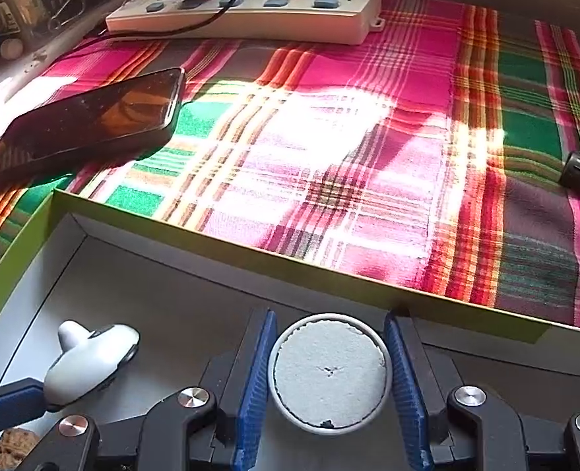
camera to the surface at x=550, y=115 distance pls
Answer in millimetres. 201
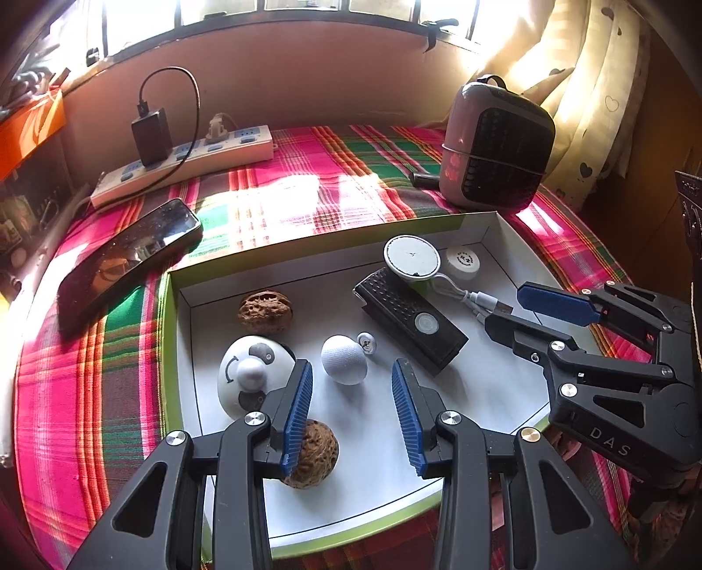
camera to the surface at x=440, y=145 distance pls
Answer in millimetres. 370
